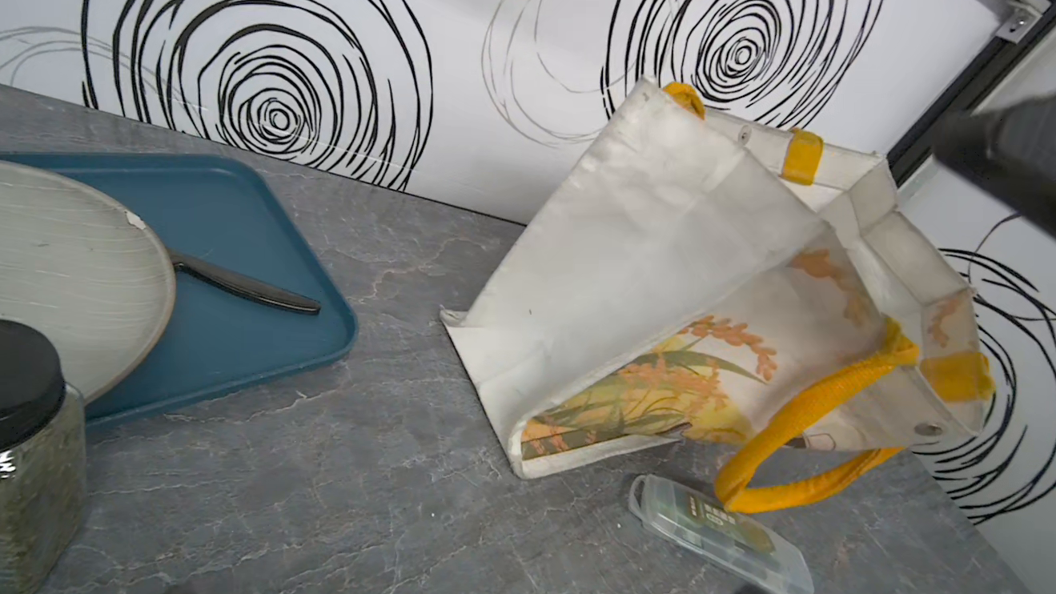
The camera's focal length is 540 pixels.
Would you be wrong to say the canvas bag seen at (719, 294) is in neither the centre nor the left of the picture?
no
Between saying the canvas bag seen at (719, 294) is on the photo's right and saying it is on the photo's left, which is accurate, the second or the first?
the first
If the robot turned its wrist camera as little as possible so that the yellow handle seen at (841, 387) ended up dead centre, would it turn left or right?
right
